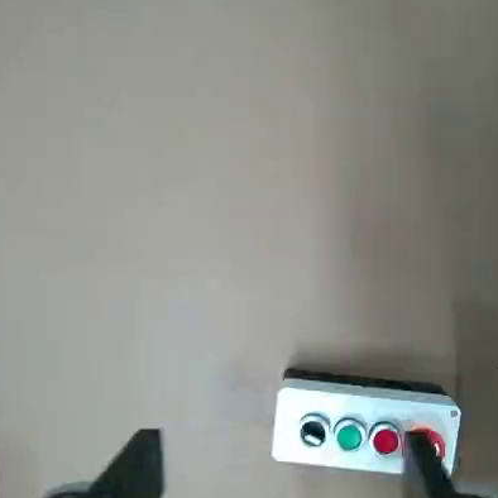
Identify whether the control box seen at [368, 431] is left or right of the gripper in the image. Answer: Right
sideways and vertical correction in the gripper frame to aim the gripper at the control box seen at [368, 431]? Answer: 2.2in right, 4.8in down
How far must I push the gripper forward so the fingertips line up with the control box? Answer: ~11.2in
